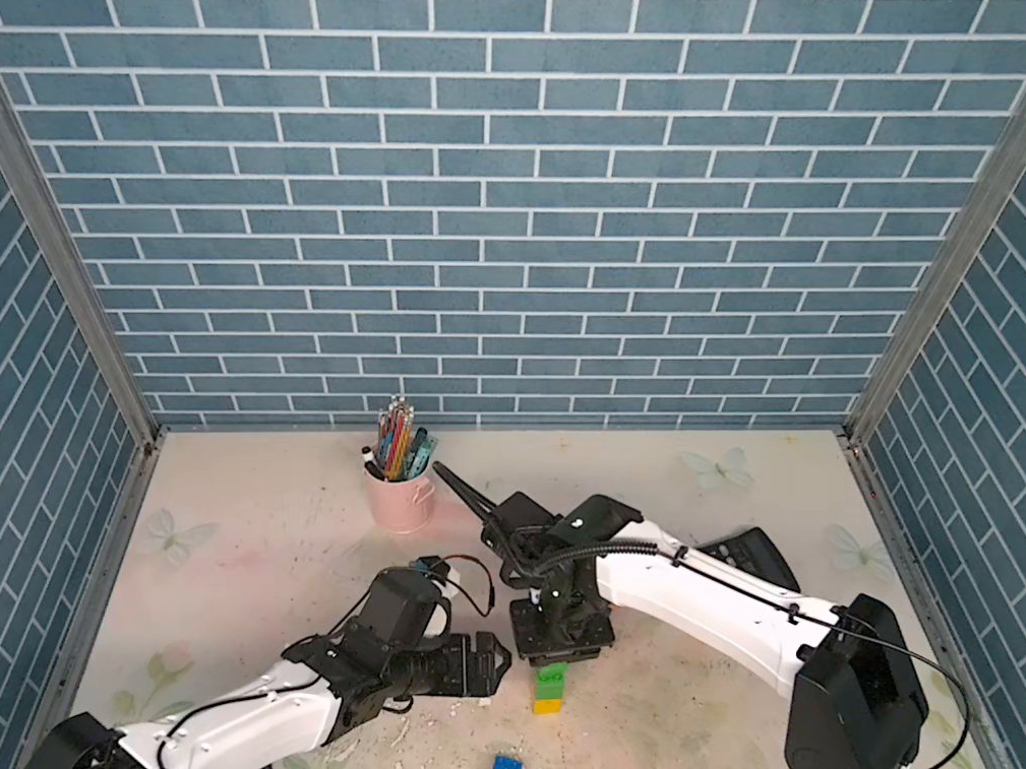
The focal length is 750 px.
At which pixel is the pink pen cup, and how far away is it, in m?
(402, 506), 1.055 m
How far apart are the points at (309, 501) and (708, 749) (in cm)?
65.1
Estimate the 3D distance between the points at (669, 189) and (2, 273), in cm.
82.4
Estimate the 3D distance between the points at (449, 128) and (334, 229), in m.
0.206
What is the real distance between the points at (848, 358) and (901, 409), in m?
0.115
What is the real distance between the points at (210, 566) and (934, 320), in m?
1.099
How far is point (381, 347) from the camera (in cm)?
114.5
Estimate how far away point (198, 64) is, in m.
0.836
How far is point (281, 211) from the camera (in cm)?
97.6
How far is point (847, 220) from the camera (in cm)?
99.2
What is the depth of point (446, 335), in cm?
112.7
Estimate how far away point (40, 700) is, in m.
0.979
